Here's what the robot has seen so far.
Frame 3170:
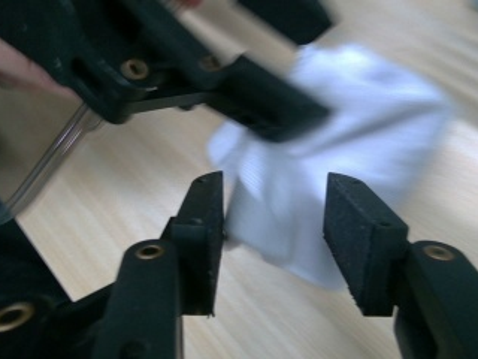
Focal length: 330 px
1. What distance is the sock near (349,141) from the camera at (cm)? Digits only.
11.1
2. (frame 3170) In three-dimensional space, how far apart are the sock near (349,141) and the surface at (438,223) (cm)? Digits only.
6.2
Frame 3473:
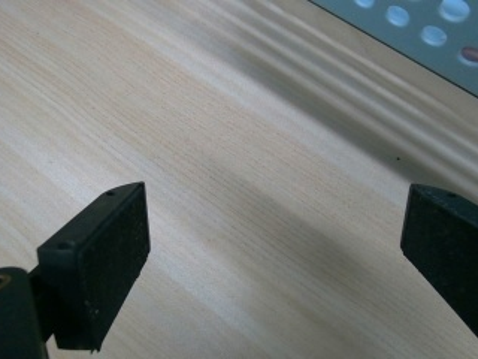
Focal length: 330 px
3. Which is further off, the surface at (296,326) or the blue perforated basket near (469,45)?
surface at (296,326)
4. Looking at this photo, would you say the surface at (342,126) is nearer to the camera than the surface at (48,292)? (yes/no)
No
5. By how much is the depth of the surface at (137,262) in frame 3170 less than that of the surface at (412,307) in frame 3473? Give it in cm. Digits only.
6.1
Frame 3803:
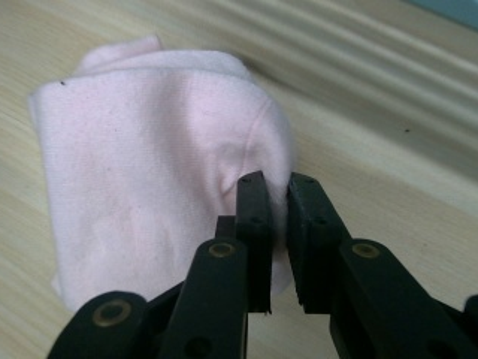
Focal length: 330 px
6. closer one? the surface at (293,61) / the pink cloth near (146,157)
pink cloth near (146,157)
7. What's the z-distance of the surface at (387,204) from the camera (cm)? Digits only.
11.8
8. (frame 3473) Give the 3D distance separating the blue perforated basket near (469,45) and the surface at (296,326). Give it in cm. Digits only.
12.4
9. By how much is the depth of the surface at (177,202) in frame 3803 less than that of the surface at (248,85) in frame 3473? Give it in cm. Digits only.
5.8
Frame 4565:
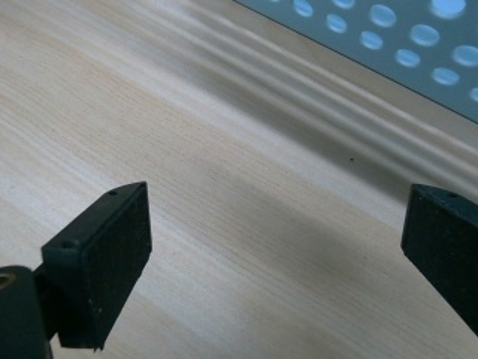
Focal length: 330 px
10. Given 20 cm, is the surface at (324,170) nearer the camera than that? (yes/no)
Yes
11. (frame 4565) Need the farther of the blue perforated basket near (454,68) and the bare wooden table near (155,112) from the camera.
bare wooden table
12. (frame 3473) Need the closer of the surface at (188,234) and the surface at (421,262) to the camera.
surface at (421,262)
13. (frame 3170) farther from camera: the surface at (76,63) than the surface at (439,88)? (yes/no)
No
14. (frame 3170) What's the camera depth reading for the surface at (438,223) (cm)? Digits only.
13.6
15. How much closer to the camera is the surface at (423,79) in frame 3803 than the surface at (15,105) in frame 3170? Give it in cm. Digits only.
12.5
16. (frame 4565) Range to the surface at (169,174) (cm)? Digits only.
15.1
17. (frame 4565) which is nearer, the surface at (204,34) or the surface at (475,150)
surface at (475,150)
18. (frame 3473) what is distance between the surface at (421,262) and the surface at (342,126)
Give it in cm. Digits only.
7.0
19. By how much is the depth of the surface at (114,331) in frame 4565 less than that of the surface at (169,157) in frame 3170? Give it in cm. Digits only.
4.2
